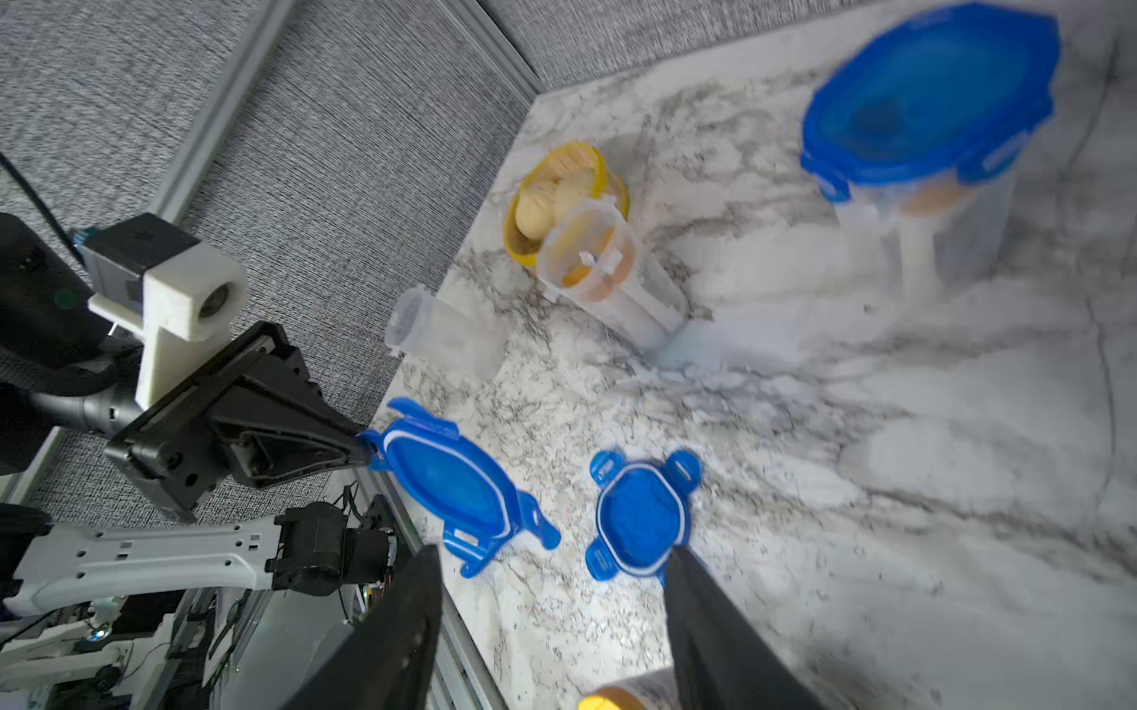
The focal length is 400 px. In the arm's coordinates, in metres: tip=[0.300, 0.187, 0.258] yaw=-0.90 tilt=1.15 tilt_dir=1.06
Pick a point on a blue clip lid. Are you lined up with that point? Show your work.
Blue clip lid: at (937, 102)
Where the gripper would land if it went straight down: (798, 592)
Offset right in the picture ≈ 0.138 m
Offset up in the picture ≈ 0.179 m
Picture right, in the arm's axes = (cos(yaw), sin(yaw)) = (cos(-0.90), sin(-0.90)) = (0.622, -0.783)
Picture up, in the arm's axes = (-sin(yaw), cos(yaw)) = (0.783, 0.622)
Move = offset right × picture right + offset up × picture up = 0.138 × (0.622, -0.783) + 0.179 × (0.783, 0.622) = (0.226, 0.003) m
Goal = tip + move = (0.300, 0.187) + (0.226, 0.003) = (0.526, 0.190) m
Length of the move = √(0.226² + 0.003²) = 0.226 m
Lined up (within 0.02 m)? 0.226 ≥ 0.02, so no
